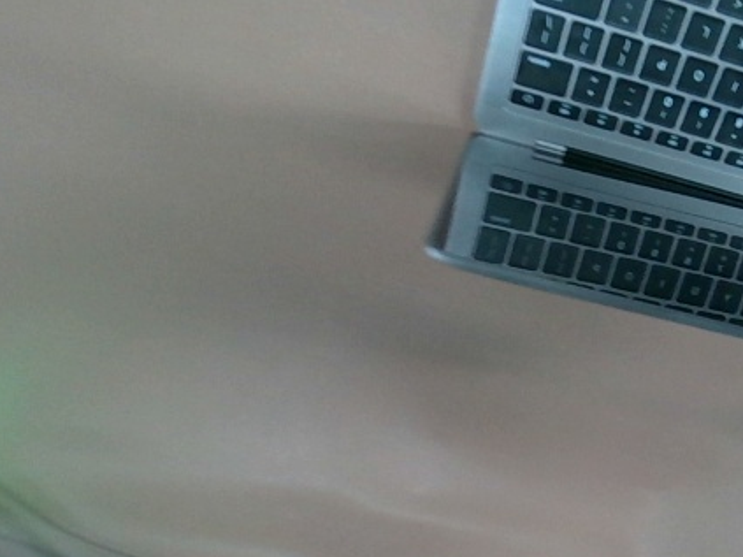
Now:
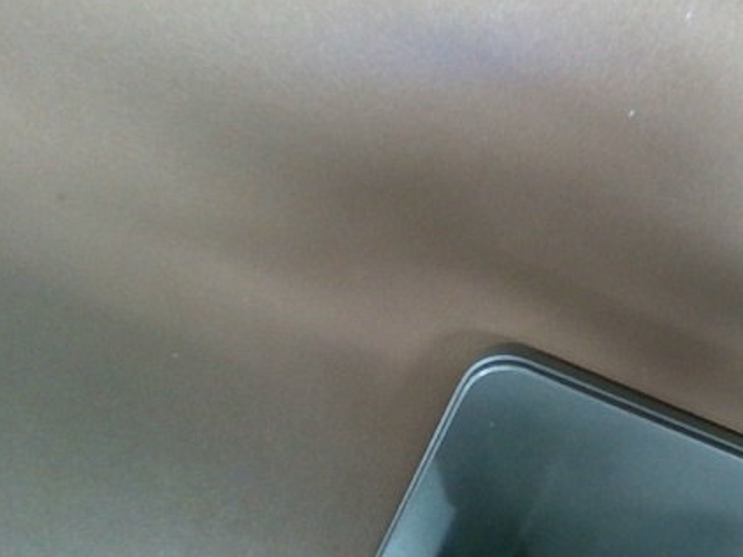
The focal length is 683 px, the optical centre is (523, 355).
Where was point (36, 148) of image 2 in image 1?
out of view
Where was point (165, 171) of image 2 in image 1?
out of view
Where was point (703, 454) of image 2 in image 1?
out of view
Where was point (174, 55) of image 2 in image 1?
out of view
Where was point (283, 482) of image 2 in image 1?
out of view
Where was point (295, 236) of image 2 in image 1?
out of view
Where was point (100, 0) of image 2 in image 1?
out of view
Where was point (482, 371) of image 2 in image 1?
out of view
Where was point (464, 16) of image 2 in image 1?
out of view
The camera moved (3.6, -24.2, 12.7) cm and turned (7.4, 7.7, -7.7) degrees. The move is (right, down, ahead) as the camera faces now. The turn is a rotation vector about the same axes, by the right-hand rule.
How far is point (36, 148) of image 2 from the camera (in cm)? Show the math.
Same point in image 1: out of view, so can't triangulate
Depth by eye ≈ 12.1 cm
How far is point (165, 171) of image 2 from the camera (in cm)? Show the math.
Same point in image 1: out of view, so can't triangulate
Depth by eye ≈ 12.3 cm
